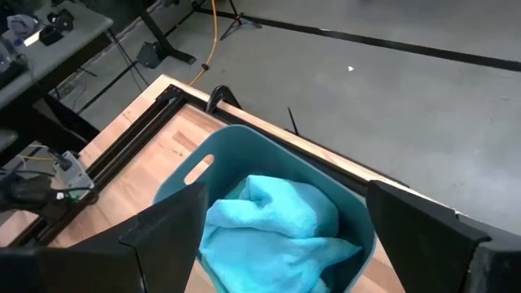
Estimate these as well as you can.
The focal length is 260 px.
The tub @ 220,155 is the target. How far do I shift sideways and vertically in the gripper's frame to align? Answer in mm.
82 millimeters to the left, 104 millimeters down.
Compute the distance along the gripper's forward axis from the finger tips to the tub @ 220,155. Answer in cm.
29.5 centimeters.
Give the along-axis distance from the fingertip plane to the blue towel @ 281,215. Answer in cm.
16.3 centimeters.
